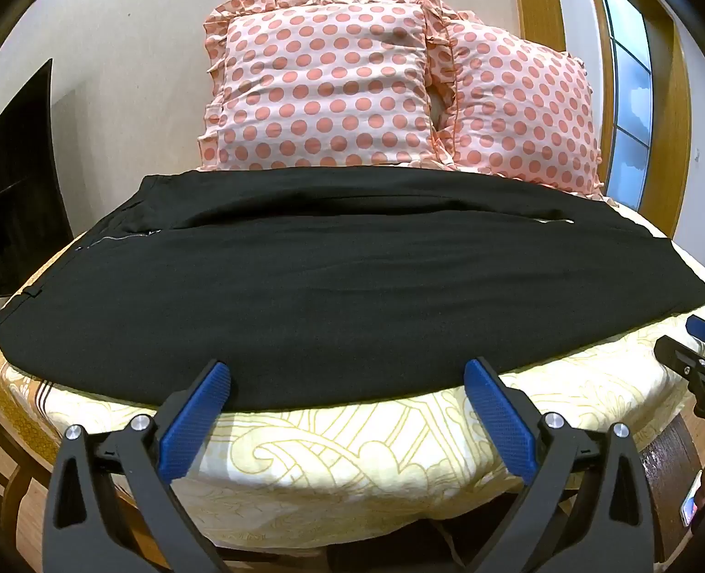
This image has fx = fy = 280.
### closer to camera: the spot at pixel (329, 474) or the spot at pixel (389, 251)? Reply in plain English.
The spot at pixel (329, 474) is closer to the camera.

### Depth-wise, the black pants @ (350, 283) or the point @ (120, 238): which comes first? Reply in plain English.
The black pants sit closer.

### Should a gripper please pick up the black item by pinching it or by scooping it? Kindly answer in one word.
Pinching

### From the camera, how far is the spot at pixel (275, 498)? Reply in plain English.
82 mm or so.

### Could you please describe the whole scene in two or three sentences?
A large piece of black fabric, possibly a garment, is spread across a bed with a pale yellow patterned cover. Two pink polka-dot pillows with ruffled edges stand at the back, near a window on the right. Gripper fingers with blue pads reach in from the bottom of the view.

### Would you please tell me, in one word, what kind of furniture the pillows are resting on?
Bed

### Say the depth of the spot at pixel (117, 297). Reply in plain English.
That's 153 mm.

